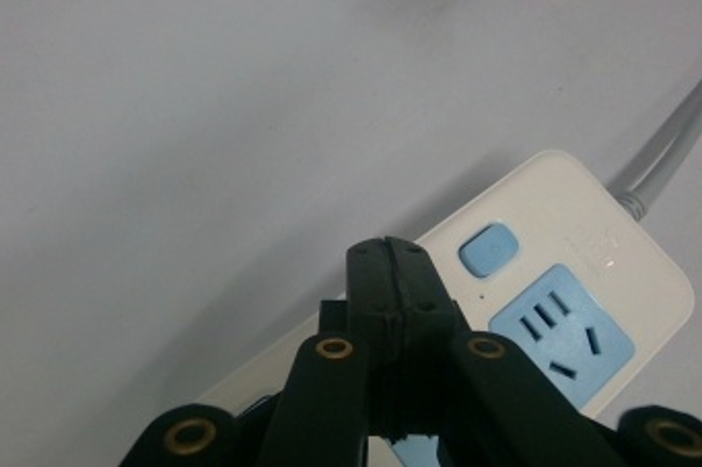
Which is nearer to bumping into the bottom border of the picture: the blue switch or the blue socket?
Answer:
The blue socket.
Where should a robot be, left or right of the blue socket, to pull it away from the side edge of the picture it's nearest?
Answer:
Left.
